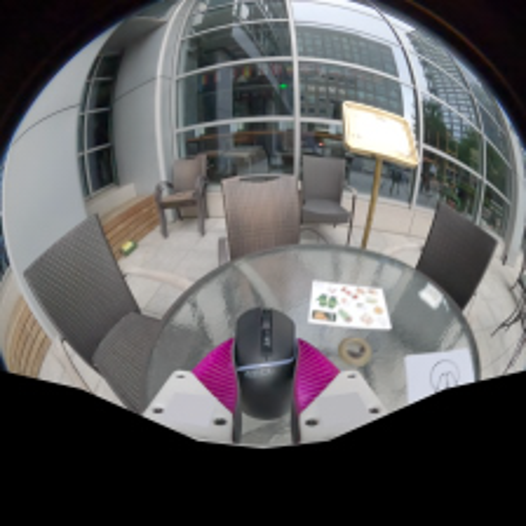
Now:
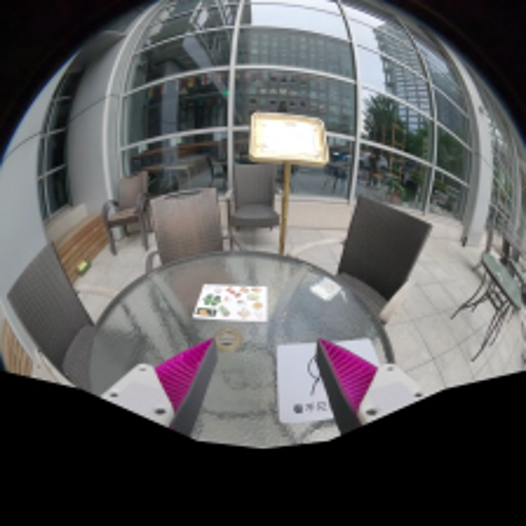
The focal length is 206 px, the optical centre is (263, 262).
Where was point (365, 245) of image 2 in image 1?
[442, 253]
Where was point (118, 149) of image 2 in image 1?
[172, 130]
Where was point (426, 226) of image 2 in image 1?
[493, 241]
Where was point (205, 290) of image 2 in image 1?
[316, 288]
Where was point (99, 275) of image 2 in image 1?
[147, 258]
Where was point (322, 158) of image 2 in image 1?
[412, 159]
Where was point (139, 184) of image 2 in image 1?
[198, 167]
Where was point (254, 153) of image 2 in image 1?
[350, 143]
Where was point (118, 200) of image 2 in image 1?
[172, 182]
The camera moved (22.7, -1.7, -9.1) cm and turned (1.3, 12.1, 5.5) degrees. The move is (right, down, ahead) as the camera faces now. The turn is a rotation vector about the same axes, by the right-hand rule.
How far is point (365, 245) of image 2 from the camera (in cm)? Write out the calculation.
Same point in image 1: (442, 253)
Lens distortion: too large to triangulate
Estimated depth ≈ 116.3 cm
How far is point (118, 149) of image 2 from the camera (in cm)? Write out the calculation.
Same point in image 1: (172, 130)
Lens distortion: too large to triangulate
Estimated depth ≈ 214.6 cm
